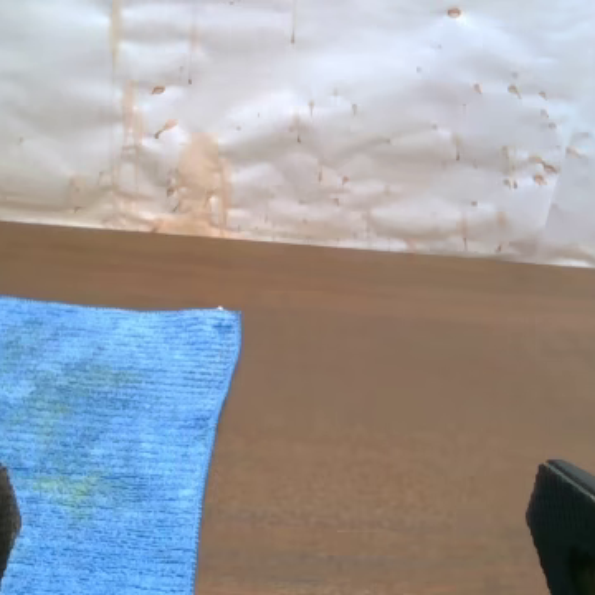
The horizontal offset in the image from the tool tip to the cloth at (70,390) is 0.148 m to the left.
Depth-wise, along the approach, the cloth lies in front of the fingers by 0.226 m.
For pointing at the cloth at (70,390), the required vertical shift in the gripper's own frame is down.
